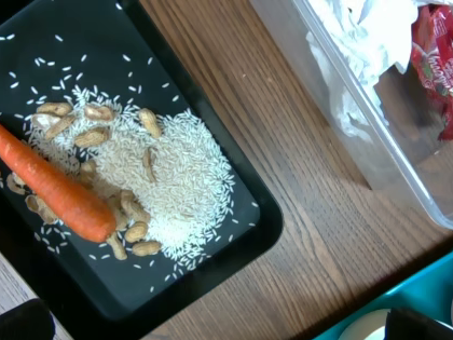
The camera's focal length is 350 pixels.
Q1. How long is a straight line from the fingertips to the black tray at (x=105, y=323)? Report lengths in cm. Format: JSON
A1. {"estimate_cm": 24.5}

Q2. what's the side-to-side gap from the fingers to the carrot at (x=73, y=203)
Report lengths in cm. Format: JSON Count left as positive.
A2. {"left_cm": 11.0}

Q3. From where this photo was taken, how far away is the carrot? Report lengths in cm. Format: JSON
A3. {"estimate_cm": 26.2}

